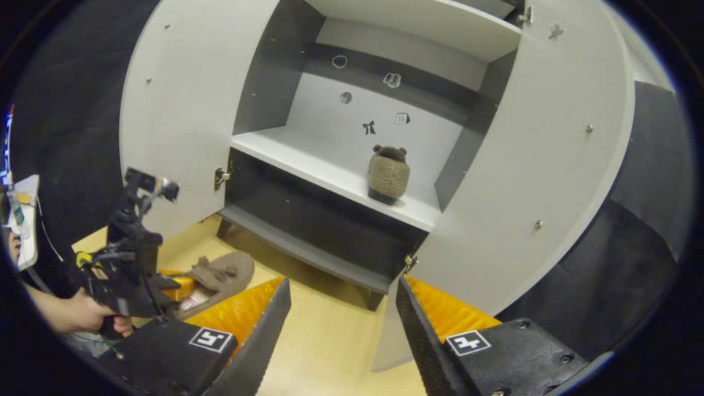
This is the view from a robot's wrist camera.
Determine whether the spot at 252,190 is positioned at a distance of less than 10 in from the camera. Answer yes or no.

No.

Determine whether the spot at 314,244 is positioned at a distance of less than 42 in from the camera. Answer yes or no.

Yes.

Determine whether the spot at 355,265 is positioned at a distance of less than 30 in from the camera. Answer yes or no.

Yes.

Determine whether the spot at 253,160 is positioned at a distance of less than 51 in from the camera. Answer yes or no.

Yes.

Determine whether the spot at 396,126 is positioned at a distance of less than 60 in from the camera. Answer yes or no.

Yes.

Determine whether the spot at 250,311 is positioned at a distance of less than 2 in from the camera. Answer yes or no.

No.

